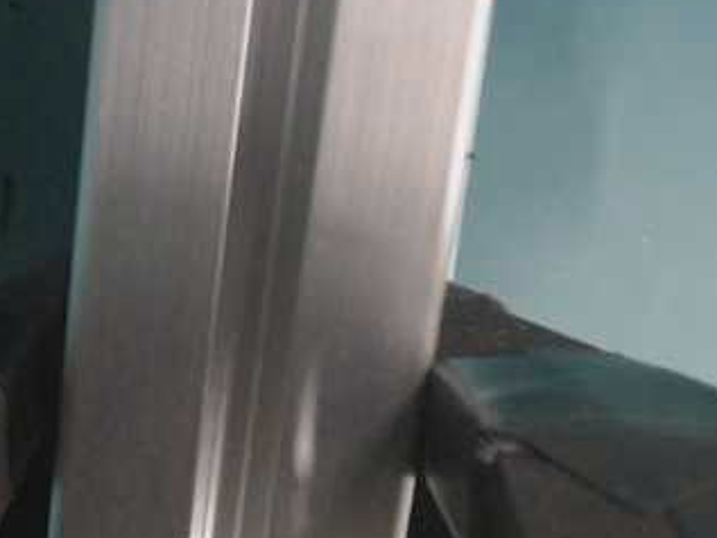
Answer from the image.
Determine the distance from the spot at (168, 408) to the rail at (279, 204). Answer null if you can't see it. My estimate is 2 centimeters.
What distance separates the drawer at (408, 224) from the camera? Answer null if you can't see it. null
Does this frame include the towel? nope
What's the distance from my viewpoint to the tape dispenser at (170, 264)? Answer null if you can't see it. null
